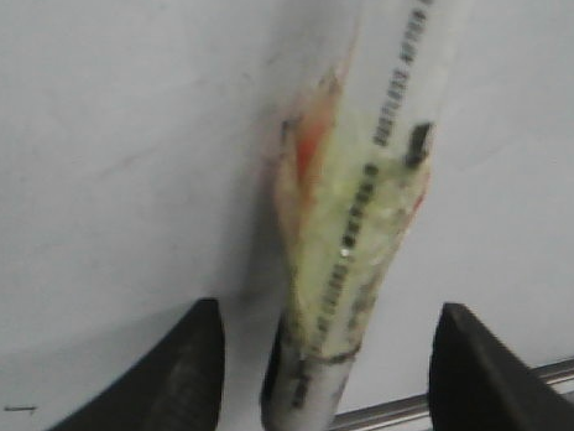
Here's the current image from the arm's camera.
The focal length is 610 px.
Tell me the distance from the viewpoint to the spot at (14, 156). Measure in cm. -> 8.7 cm
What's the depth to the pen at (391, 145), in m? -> 0.080 m
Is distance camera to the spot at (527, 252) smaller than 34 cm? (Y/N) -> Y
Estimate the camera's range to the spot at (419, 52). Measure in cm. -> 7.3 cm
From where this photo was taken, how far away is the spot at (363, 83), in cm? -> 7.7 cm
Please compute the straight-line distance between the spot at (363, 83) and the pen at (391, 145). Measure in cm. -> 0.9 cm
